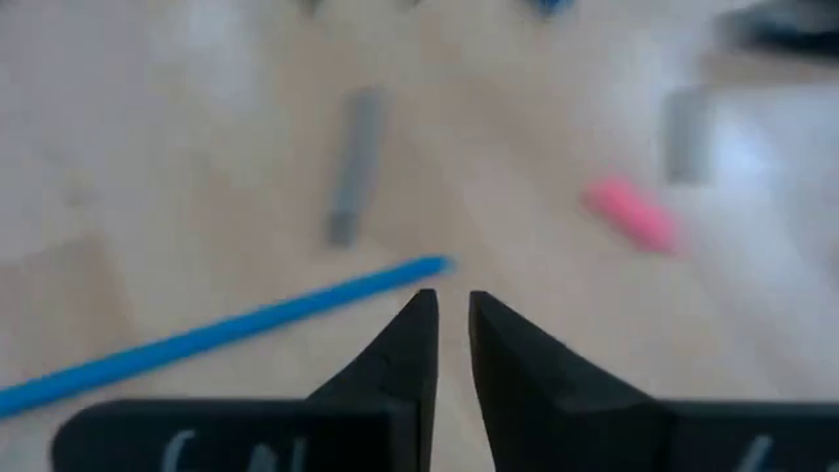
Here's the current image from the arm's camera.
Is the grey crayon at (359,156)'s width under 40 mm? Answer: Yes.
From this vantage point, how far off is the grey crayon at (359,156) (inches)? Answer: 8 in.
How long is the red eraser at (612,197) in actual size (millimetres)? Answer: 54 mm.
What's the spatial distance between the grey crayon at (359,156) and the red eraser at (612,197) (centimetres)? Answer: 14 cm.
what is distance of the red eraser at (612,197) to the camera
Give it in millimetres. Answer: 229 mm.
